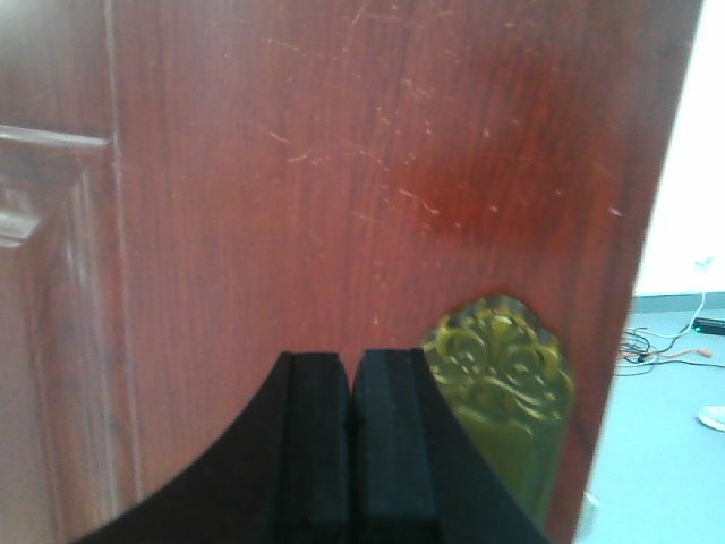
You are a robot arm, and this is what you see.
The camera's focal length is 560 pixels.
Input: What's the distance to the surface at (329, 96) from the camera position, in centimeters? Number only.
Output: 17.3
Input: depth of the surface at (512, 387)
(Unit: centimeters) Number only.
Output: 17.3
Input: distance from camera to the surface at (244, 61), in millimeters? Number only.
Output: 175
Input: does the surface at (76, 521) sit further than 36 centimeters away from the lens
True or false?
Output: false
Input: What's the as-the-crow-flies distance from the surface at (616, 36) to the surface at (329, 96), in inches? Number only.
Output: 3.2
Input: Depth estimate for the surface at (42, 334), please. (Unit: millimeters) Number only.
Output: 234
